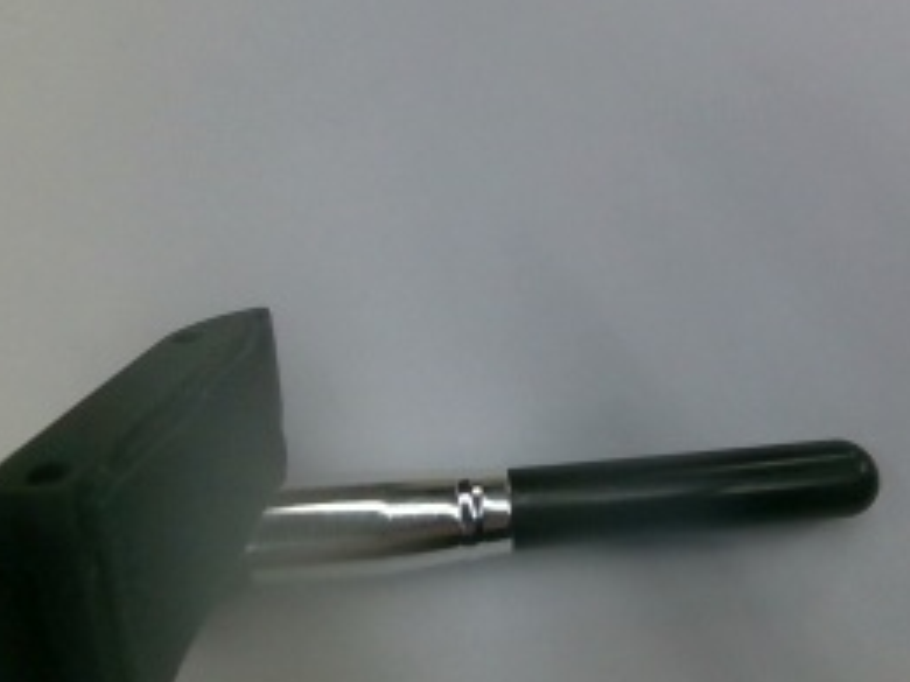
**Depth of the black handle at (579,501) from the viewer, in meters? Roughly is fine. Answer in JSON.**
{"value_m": 0.15}

